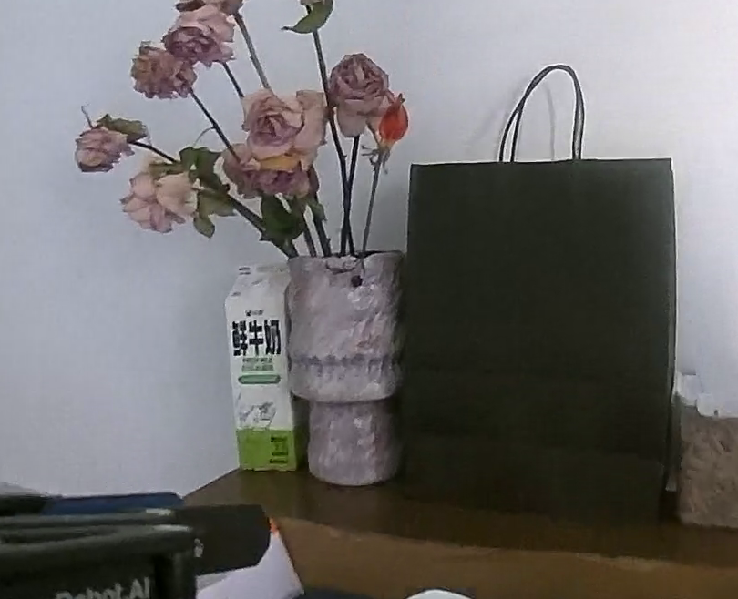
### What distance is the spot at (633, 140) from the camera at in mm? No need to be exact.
638 mm.

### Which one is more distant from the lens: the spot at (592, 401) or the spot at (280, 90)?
The spot at (280, 90).

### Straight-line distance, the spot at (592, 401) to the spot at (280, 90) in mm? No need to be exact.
530 mm.

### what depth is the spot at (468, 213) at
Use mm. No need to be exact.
622 mm.

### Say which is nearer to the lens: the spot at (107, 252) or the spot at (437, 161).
The spot at (437, 161).

